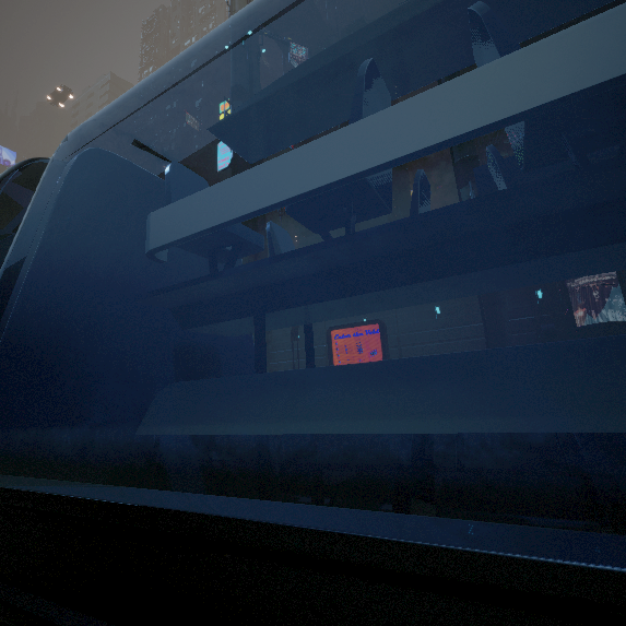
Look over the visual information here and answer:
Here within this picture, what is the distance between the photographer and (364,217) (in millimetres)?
2142

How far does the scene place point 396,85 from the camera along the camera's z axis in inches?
112

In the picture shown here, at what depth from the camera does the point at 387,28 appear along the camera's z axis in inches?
93.6

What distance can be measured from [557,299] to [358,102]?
79.7 ft

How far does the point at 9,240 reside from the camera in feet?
16.9

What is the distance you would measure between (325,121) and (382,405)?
2910 mm

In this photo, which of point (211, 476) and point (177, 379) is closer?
point (211, 476)

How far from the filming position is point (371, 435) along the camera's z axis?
356cm

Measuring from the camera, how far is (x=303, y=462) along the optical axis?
10.6 feet

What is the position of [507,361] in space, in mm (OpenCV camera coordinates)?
(561, 137, 1000)

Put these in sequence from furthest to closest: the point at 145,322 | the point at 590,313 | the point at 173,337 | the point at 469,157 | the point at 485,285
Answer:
the point at 590,313, the point at 469,157, the point at 173,337, the point at 145,322, the point at 485,285

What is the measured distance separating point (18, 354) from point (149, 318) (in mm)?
1025

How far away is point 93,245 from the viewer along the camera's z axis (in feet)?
9.61

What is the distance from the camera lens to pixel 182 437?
89.5 inches

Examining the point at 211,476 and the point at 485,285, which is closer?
the point at 485,285

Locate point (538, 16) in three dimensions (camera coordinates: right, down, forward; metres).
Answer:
(1.57, -2.06, 2.33)

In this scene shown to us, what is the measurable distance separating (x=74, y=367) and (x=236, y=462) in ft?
6.64

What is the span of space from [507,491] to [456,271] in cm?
215

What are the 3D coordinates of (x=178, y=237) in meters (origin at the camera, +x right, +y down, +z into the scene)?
(-0.72, -0.41, 1.87)

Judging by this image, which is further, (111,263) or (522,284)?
(111,263)

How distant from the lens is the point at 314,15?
121 ft

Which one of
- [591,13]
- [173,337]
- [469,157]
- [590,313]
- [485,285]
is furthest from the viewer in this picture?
[591,13]

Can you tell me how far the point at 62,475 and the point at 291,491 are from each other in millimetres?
1657
